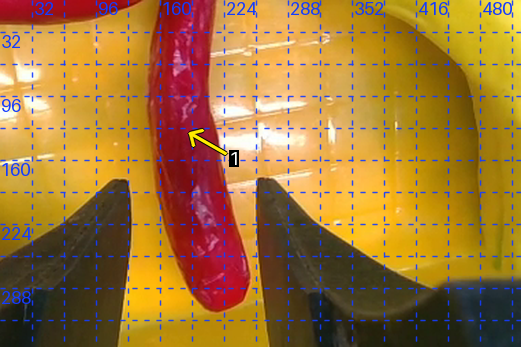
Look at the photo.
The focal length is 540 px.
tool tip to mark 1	2.8 cm.
